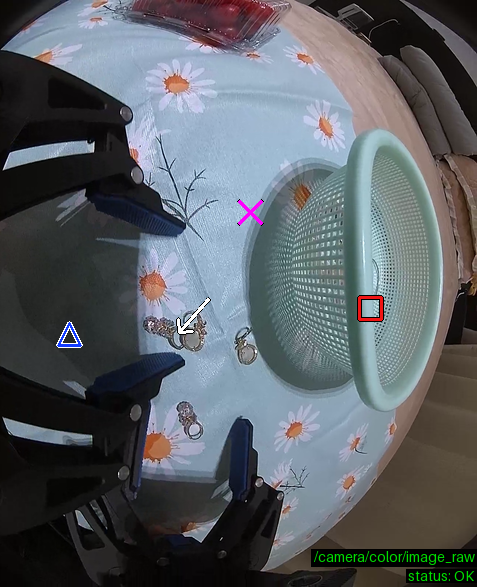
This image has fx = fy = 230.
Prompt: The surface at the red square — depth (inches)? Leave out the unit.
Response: 3.1

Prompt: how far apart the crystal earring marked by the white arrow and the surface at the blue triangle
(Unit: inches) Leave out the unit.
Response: 2.5

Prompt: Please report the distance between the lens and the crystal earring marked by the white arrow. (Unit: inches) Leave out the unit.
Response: 4.9

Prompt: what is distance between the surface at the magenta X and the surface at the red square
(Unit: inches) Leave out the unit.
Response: 3.7

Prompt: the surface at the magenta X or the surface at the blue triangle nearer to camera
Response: surface at the blue triangle

